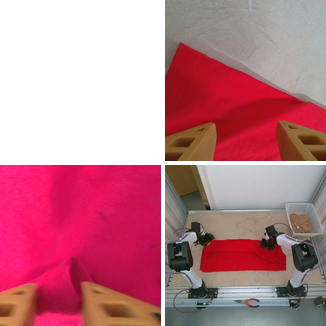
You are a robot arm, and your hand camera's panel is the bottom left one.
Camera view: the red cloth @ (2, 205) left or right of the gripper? left
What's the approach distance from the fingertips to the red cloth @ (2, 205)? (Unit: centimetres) 3.6 cm
